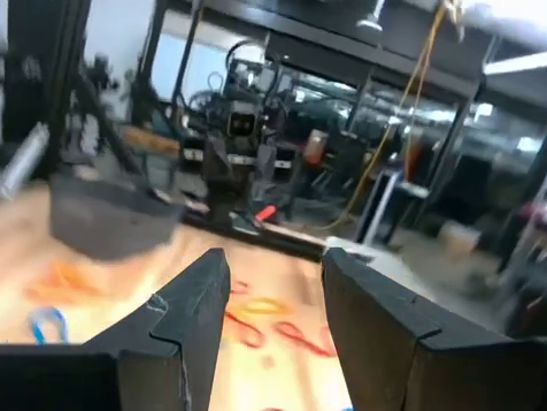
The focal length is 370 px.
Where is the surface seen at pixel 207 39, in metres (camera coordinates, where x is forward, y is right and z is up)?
(2.977, -0.539, 1.341)

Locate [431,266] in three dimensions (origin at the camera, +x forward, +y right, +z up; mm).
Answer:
(3703, 1505, -583)

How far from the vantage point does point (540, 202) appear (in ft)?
10.489

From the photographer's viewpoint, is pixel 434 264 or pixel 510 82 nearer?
pixel 510 82

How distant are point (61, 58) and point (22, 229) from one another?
34.1 centimetres

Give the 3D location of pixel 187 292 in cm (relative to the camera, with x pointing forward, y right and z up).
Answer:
(7.4, -1.7, -1.8)

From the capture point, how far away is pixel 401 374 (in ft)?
0.220

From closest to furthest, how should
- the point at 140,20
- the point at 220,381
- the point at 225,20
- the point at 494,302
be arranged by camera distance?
the point at 220,381 < the point at 140,20 < the point at 225,20 < the point at 494,302

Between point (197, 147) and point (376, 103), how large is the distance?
2994 millimetres

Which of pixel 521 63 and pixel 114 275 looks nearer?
pixel 114 275

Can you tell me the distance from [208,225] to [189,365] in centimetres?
69.9

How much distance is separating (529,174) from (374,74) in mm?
1634

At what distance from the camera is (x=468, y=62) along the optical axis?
3251mm

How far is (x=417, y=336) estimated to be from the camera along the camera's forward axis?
0.207ft

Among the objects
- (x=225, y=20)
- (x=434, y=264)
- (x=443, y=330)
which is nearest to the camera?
(x=443, y=330)

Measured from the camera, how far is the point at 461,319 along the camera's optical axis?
0.069m

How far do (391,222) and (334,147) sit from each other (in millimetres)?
900

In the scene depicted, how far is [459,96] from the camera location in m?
3.322

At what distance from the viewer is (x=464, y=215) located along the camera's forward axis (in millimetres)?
3591

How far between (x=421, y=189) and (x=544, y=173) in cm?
96.1

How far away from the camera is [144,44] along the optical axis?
8.912 ft

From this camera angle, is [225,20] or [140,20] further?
[225,20]

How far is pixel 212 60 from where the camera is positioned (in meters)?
2.897
